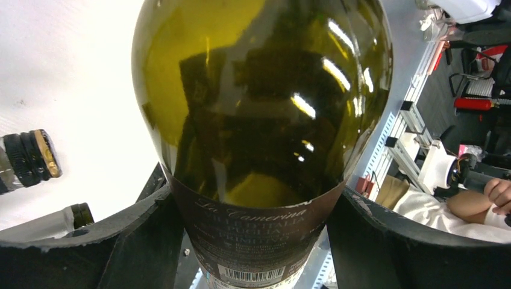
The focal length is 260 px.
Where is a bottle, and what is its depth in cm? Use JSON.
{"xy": [261, 72], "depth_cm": 6.0}
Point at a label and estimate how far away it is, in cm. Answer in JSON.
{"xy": [252, 243], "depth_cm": 8.7}
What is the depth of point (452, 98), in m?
3.07
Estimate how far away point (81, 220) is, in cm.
21.3
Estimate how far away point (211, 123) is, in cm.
6.5
